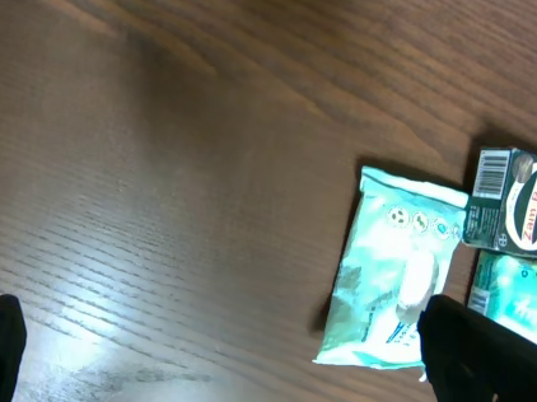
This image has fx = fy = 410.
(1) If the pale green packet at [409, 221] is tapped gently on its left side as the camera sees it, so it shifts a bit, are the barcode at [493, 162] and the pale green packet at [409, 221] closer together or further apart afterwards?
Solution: closer together
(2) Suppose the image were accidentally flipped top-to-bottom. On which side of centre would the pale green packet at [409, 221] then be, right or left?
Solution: right
